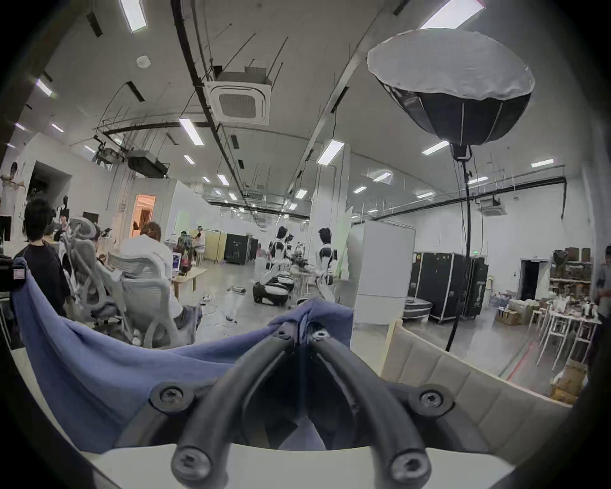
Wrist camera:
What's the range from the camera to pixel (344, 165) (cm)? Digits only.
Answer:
572
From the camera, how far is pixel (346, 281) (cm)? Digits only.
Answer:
326
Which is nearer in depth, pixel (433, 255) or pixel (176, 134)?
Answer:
pixel (433, 255)
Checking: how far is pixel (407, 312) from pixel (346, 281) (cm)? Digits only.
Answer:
137
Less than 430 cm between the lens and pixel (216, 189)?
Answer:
no
